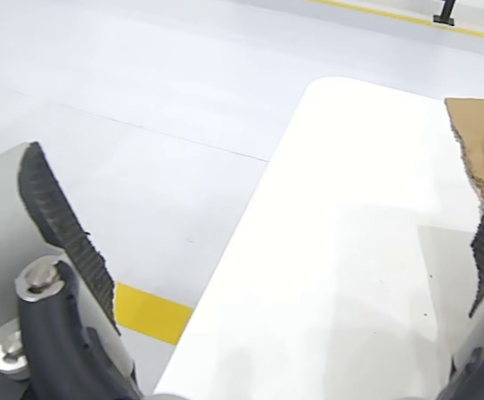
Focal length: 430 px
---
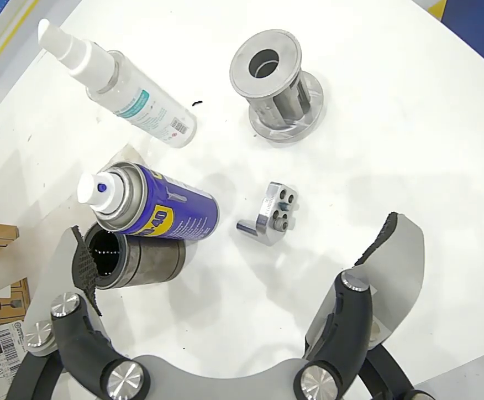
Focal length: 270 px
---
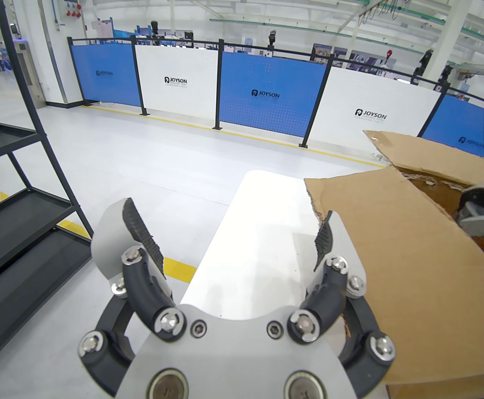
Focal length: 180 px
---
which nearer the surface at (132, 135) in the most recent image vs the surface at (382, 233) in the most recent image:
the surface at (382, 233) in the most recent image
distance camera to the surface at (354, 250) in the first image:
12.2 inches
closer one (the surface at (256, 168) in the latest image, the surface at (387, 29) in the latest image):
the surface at (256, 168) in the latest image
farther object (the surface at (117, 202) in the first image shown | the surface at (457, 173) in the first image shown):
the surface at (117, 202) in the first image shown
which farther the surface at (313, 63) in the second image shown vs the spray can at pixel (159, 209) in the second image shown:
the surface at (313, 63) in the second image shown
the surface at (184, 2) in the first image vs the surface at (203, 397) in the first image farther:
the surface at (184, 2) in the first image
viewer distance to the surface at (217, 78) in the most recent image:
103.3 inches
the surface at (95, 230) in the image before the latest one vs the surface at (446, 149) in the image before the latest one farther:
the surface at (95, 230) in the image before the latest one
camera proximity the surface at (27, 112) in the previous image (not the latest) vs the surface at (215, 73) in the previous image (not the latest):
the surface at (215, 73) in the previous image (not the latest)
